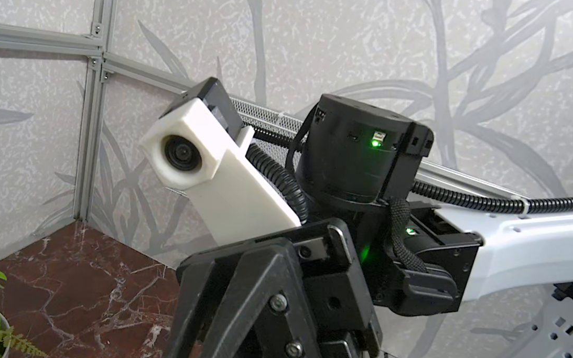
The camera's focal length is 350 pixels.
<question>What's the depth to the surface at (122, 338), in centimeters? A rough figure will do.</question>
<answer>approximately 54 centimeters</answer>
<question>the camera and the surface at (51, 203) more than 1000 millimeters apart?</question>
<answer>no</answer>
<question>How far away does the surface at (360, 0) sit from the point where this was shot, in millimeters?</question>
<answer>approximately 655 millimeters</answer>
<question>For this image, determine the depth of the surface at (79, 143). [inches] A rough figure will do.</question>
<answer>approximately 30 inches</answer>
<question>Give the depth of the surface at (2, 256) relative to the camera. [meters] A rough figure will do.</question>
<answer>approximately 0.59 meters</answer>
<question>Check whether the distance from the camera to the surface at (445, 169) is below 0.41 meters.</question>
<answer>no</answer>
